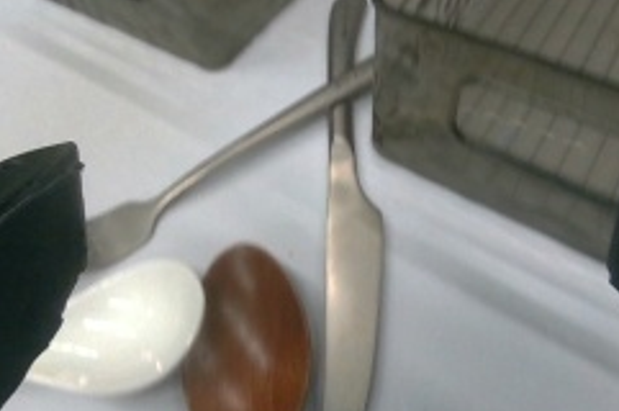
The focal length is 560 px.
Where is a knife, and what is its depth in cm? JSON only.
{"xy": [355, 232], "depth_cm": 20.7}
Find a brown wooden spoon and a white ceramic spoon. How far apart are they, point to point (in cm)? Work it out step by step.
Brown wooden spoon: pixel (247, 363), depth ≈ 17.1 cm
White ceramic spoon: pixel (132, 319), depth ≈ 18.5 cm
Difference across the image ≈ 4.0 cm
Depth difference = 18.5 - 17.1 = 1.4 cm
Total distance = √(difference across the image² + depth difference²) = √(4.0² + 1.4²) = 4.2 cm
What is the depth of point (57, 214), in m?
0.075
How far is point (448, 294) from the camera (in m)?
0.194
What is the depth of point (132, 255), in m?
0.216
